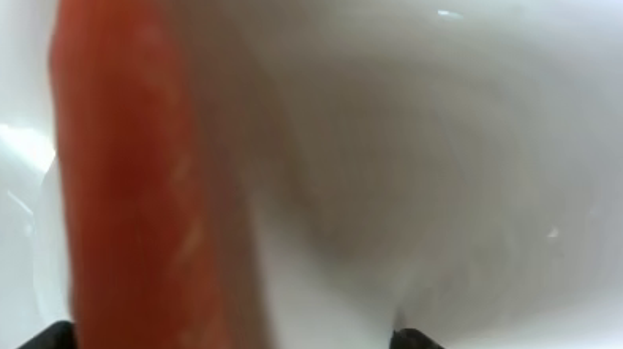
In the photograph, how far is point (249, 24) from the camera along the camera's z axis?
7.2cm

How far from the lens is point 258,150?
80mm

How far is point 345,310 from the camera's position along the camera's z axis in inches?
3.85

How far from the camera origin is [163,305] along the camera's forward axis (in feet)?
0.27

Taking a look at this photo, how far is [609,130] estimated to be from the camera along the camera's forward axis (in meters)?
0.09

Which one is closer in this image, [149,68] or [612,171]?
[149,68]

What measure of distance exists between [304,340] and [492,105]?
0.176 ft

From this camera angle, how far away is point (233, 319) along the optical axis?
94mm

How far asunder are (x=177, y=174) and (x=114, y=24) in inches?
0.94

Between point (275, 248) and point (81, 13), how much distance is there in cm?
4.9

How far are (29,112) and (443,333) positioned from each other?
0.281 feet

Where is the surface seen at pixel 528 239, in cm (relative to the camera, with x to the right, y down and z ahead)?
(3.8, 1.1, 9.6)

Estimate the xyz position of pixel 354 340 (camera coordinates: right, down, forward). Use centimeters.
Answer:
(0.8, 3.2, 10.1)

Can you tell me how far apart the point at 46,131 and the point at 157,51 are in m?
0.02

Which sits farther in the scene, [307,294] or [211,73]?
[307,294]

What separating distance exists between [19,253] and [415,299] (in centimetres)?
7.3

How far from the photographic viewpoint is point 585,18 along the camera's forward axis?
7.7 centimetres

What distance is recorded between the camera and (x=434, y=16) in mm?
75

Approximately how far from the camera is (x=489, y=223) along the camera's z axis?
94mm

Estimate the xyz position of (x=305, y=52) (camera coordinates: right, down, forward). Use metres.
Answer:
(-0.001, -0.018, 0.076)

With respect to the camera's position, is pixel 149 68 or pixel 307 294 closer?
pixel 149 68
